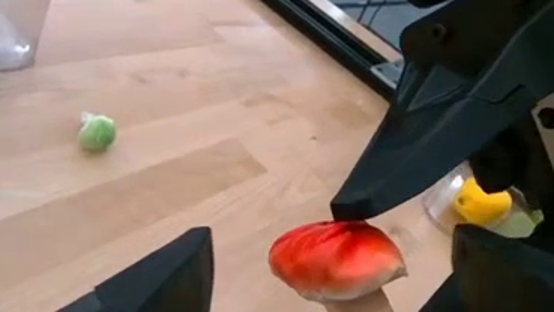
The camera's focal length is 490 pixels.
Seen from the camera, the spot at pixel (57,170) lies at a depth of 13.9 inches.
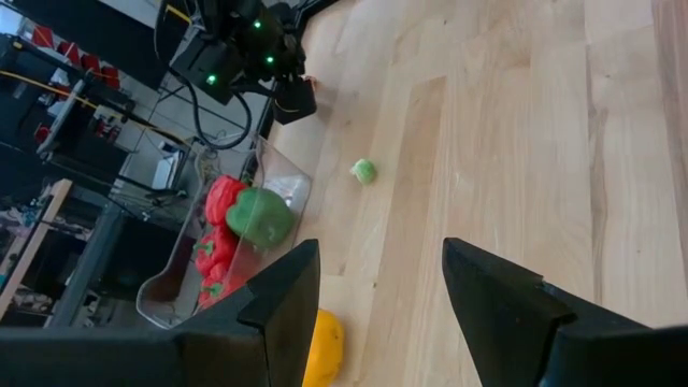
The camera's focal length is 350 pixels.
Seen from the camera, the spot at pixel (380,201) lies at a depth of 16.0 inches.
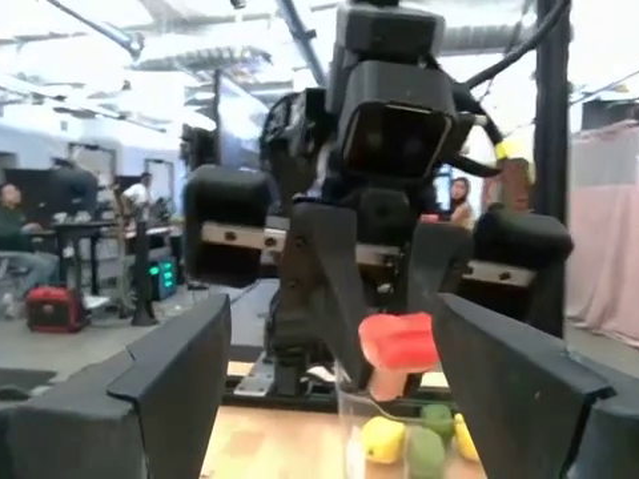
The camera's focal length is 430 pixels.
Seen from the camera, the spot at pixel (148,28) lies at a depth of 164.2 inches.
